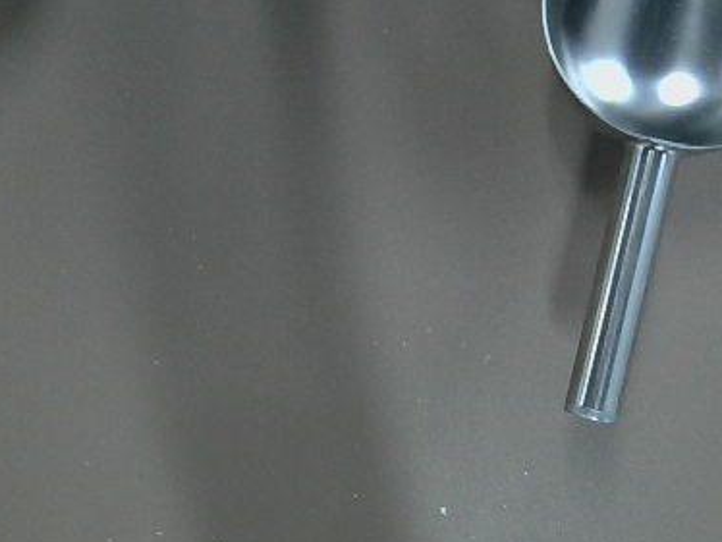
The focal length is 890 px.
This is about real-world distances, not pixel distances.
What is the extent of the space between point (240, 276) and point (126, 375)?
6.4cm

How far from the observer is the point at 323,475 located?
0.366m

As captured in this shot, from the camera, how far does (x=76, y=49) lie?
362 millimetres

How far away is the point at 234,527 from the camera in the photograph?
1.223 feet

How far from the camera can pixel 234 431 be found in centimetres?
36.9

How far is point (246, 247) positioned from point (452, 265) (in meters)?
0.083

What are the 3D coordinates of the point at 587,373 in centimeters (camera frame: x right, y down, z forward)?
(7.6, 3.4, 29.5)

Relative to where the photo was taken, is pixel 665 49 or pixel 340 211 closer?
pixel 665 49

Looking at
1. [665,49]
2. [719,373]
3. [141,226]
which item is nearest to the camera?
[665,49]

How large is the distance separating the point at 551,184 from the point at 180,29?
0.156 meters

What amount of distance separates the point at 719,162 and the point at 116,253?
0.239 meters

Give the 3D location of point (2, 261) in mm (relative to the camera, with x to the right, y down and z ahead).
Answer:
(-146, -4, 375)

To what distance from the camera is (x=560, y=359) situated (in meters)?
0.348

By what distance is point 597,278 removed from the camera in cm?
29.9

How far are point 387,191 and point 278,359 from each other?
81 millimetres

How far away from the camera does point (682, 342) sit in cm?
34.1

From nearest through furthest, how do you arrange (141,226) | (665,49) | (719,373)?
(665,49) → (719,373) → (141,226)

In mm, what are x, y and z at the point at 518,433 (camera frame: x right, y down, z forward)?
(63, 65, 353)

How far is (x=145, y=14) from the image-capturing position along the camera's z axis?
1.171 ft

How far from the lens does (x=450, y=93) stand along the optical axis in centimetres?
34.4

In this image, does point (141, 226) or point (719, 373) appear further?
point (141, 226)

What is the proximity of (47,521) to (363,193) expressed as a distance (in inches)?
7.63

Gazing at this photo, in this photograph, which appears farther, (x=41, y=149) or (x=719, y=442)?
(x=41, y=149)
